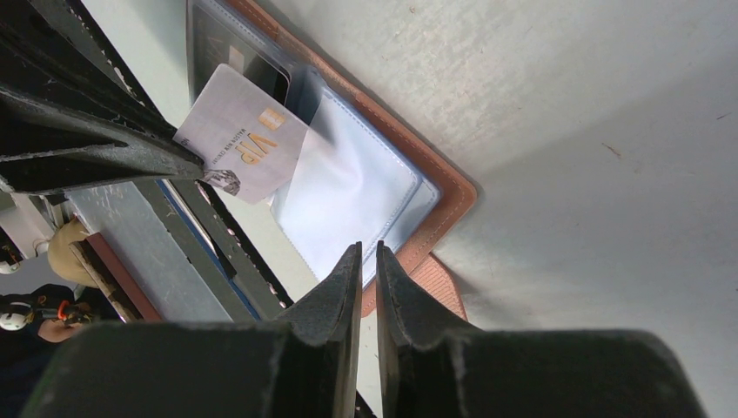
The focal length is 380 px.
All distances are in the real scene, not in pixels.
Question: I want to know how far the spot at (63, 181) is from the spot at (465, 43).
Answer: 18.8 cm

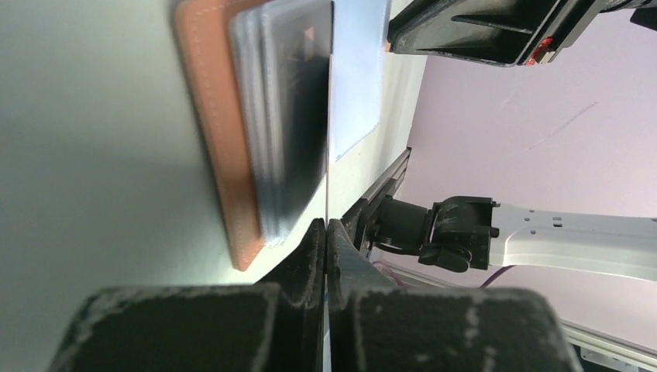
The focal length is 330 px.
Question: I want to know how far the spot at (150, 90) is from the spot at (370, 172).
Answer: 31.3 cm

